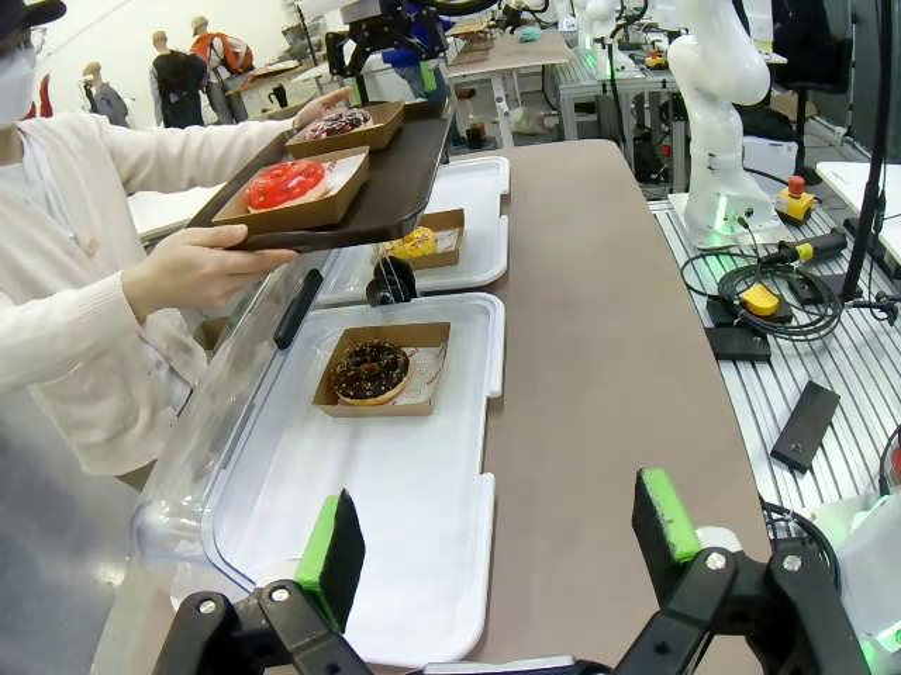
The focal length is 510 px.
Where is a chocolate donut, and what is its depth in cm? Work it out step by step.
Position in the image: (370, 376)
Edge pixels: (332, 373), (407, 373)
Size in the image = 407 - 332 = 75 px
Actual size ≈ 8.9 cm
Depth = focal length × actual size / size in the image = 510 × 8.9 / 75 = 60.5 cm
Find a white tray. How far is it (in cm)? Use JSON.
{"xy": [414, 478], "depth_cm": 48.7}
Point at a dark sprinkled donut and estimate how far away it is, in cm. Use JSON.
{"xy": [332, 125], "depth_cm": 63.0}
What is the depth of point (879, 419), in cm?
54.5
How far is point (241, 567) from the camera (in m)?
0.44
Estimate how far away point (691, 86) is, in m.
0.82
